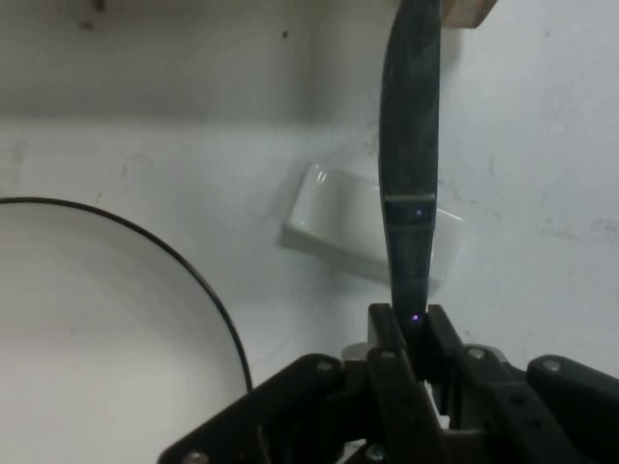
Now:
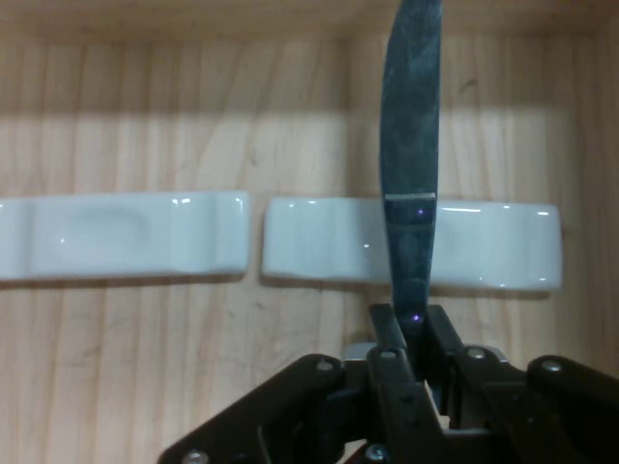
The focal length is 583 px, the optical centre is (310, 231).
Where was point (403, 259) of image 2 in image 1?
moved
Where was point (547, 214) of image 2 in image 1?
out of view
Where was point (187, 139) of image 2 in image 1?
out of view
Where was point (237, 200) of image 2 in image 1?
out of view
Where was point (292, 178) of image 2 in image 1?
out of view
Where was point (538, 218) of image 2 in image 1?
out of view
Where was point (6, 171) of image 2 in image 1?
out of view
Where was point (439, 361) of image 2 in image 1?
on the gripper
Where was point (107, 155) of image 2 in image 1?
out of view
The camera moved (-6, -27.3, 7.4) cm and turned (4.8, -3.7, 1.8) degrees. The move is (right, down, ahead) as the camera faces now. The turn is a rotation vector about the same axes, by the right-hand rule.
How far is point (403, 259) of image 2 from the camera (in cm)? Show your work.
Same point in image 1: it moved, so can't triangulate
Depth by eye ≈ 18.0 cm
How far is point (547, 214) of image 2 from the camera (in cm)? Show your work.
Same point in image 1: out of view, so can't triangulate
Depth by eye ≈ 22.7 cm
